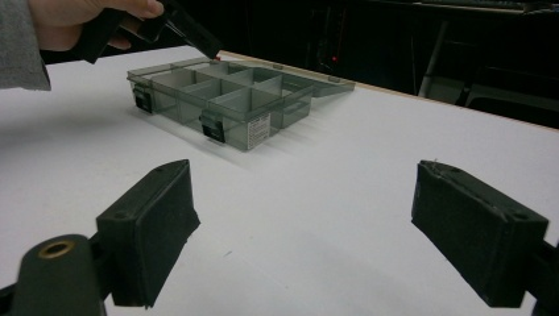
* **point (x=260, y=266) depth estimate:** 17.0 centimeters
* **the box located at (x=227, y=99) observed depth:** 29.8 centimeters
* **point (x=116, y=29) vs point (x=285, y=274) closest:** point (x=285, y=274)
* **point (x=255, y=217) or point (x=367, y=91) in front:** point (x=255, y=217)
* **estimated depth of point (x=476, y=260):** 7.3 centimeters
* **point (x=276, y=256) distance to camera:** 17.7 centimeters
